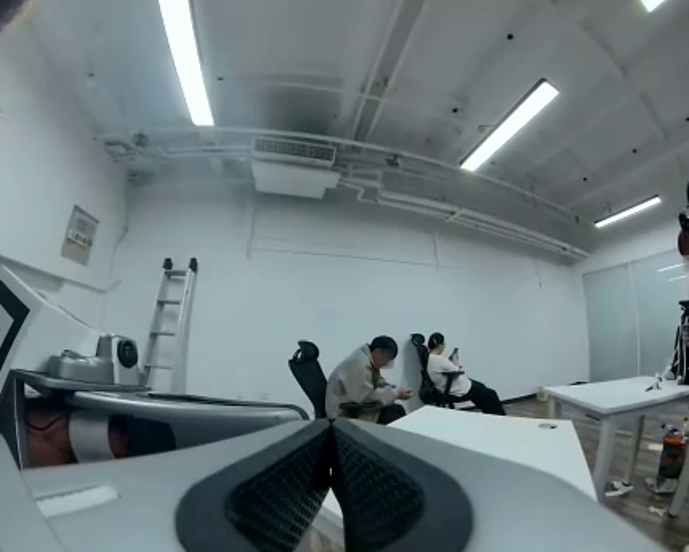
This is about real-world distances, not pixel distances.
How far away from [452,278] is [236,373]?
9.801ft

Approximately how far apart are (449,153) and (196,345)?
12.992 feet

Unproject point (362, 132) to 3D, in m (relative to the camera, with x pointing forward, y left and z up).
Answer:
(2.687, -0.224, 1.689)

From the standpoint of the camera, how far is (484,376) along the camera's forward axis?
116.69 inches

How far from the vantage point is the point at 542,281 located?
3.707 metres

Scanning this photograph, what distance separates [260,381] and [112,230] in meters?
2.521

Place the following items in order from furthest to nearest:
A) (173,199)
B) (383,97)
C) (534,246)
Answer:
(534,246), (173,199), (383,97)

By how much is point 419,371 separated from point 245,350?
205.4 centimetres

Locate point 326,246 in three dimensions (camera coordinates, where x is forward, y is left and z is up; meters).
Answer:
(2.941, 0.222, 0.362)

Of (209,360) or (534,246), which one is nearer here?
(209,360)

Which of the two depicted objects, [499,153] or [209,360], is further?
[499,153]

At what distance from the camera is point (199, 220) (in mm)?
2656

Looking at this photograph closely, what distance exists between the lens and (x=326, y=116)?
93.73 inches

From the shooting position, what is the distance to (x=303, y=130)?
2.568 meters

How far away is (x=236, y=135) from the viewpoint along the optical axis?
7.866ft

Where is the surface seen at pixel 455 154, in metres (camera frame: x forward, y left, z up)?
(3.085, -1.532, 1.689)

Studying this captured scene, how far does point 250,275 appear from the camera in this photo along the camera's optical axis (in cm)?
264.5

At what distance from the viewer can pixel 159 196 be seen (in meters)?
2.595

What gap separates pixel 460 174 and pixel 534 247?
223.1 cm

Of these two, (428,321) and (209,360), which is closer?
(209,360)

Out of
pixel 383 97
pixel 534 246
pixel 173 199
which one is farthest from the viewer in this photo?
pixel 534 246

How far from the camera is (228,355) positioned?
2364 millimetres

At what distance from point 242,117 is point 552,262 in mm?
5500
